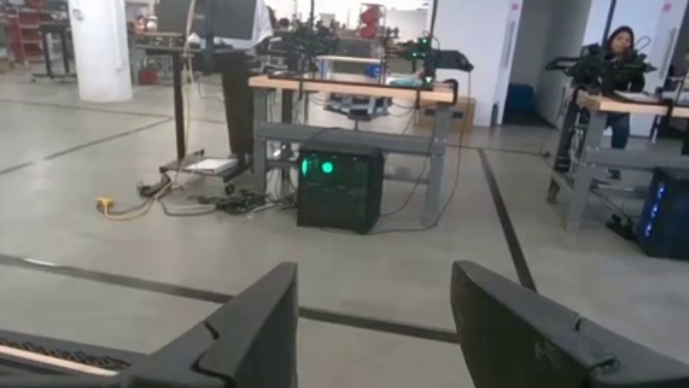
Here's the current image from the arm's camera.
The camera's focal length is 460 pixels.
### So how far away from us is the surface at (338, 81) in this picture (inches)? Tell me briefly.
The surface at (338, 81) sits 108.1 inches from the camera.

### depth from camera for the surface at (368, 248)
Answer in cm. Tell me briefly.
In camera coordinates, the surface at (368, 248) has a depth of 256.9 centimetres.

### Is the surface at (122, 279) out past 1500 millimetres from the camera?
Yes.

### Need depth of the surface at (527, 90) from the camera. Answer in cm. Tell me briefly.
The estimated depth of the surface at (527, 90) from the camera is 589.1 centimetres.

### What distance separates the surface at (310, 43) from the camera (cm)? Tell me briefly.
The surface at (310, 43) lies at roughly 286.9 centimetres from the camera.

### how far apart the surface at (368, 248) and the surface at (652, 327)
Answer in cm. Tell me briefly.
distance from the surface at (368, 248) to the surface at (652, 327) is roughly 134.9 centimetres

